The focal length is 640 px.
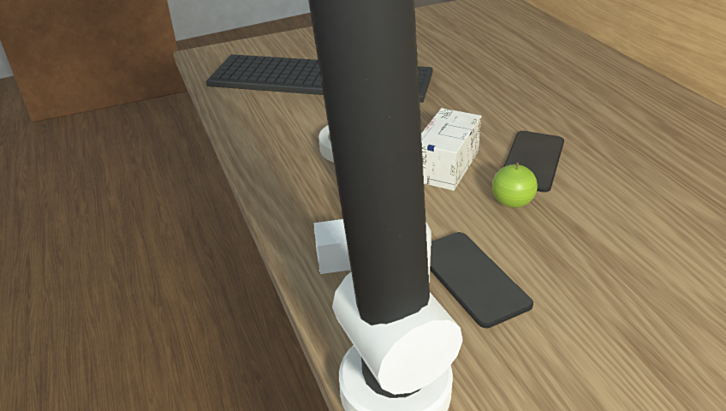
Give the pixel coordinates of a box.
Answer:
(449, 147)

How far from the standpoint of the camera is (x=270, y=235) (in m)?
0.897

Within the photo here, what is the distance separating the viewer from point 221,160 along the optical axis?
107.4 cm

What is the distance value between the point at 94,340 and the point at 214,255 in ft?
1.260

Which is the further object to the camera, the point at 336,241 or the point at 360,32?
the point at 336,241

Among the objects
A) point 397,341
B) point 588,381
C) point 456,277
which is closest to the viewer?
point 397,341

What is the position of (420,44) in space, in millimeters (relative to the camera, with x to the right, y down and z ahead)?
(127, -356, 1416)

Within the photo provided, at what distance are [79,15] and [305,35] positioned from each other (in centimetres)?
125.1

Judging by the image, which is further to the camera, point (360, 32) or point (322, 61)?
point (322, 61)

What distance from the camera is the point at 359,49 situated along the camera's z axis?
0.404 metres

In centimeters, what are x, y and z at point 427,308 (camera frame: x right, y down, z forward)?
(5.8, 9.2, 57.6)

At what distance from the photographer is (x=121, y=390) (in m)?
1.440

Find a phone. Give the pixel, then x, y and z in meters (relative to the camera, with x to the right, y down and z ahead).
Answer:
(537,156), at (0.278, -0.078, 1.024)

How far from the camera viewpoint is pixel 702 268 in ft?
2.682

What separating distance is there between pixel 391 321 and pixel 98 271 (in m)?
1.414

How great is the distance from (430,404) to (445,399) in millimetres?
19

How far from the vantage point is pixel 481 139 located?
1.087m

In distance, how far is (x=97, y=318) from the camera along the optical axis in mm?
1618

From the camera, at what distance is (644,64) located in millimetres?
1297

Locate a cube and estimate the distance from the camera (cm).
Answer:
[331,247], 80.7 cm
